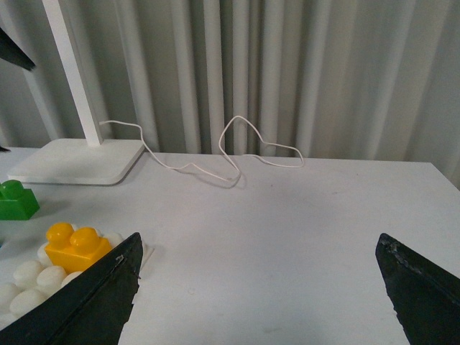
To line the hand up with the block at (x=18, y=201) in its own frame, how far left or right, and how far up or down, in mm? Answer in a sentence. In the gripper frame, pointing the fingers straight at the block at (x=18, y=201) calls for a shift of 307 millimeters left and 161 millimeters down.
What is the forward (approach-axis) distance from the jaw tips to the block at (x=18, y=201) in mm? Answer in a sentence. The block at (x=18, y=201) lies ahead of the gripper tips, along the gripper axis, by 250 millimeters.
